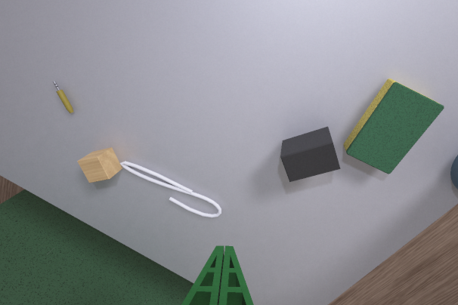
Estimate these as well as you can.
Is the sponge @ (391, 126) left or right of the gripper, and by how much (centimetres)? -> Right by 18.4cm.
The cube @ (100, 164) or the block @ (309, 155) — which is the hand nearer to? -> The block.
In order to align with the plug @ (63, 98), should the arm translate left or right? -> Left.
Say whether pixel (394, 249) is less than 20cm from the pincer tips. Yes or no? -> No.
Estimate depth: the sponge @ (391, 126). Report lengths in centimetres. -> 33.8cm.
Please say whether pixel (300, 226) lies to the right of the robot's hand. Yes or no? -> Yes.
